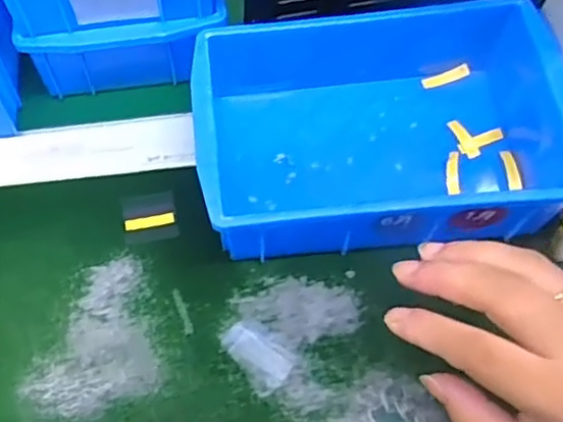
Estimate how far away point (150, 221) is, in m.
0.40
